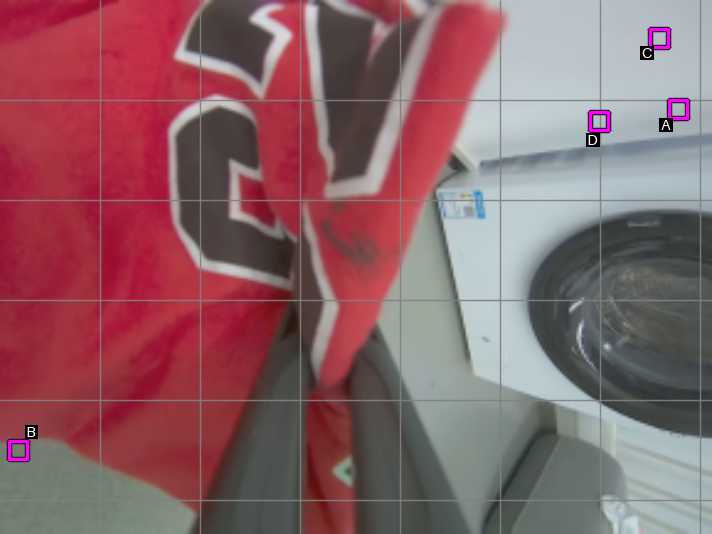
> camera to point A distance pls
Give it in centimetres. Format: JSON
{"answer_cm": 59.5}
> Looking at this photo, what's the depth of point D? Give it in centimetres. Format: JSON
{"answer_cm": 62.9}
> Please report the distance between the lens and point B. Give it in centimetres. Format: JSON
{"answer_cm": 13.6}
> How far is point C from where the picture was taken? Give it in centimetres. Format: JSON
{"answer_cm": 50.9}
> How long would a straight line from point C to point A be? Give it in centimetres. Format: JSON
{"answer_cm": 14.2}
